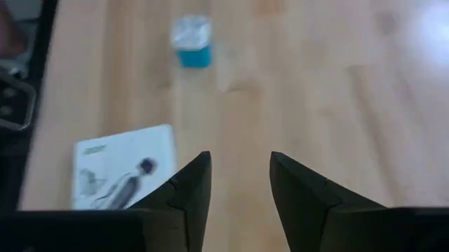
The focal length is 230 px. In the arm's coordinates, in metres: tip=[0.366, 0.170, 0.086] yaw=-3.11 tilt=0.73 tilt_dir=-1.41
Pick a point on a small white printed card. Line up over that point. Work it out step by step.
Small white printed card: pixel (125, 161)
Where the gripper would land: (249, 186)
Offset right in the image ≈ -0.107 m
Offset up in the image ≈ 0.020 m
Image right, in the arm's axes = (cos(yaw), sin(yaw)) = (cos(-3.11), sin(-3.11)) = (-1.000, -0.032)
Image up, in the arm's axes = (-sin(yaw), cos(yaw)) = (0.032, -1.000)
Move = offset right × image right + offset up × image up = -0.107 × (-1.000, -0.032) + 0.020 × (0.032, -1.000) = (0.108, -0.017) m
New position = tip + move = (0.366, 0.170) + (0.108, -0.017) = (0.474, 0.153) m
Length of the move = √(0.108² + (-0.017)²) = 0.109 m
Lined up to begin with (within 0.02 m)? 0.109 ≥ 0.02, so no
